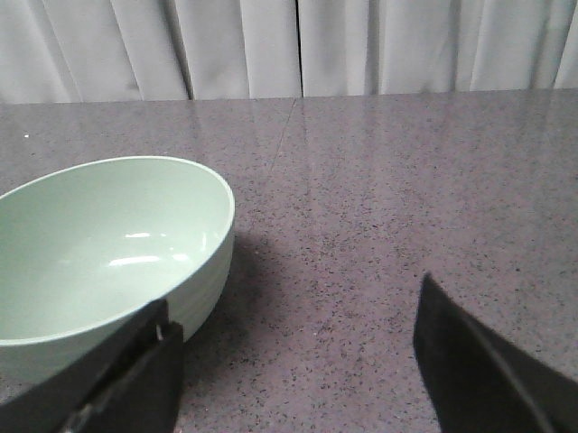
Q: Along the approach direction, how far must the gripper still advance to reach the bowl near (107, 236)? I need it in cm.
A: 25.9 centimetres
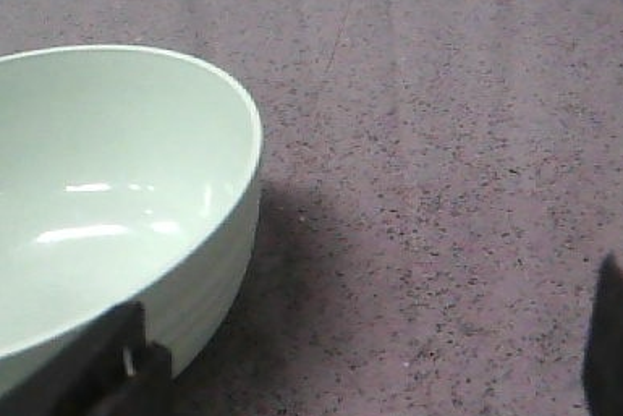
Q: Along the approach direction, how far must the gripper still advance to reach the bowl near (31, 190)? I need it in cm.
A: 25.9 centimetres
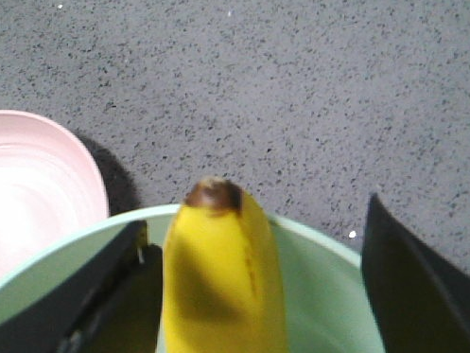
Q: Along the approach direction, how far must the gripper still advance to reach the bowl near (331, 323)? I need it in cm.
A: 4.5 centimetres
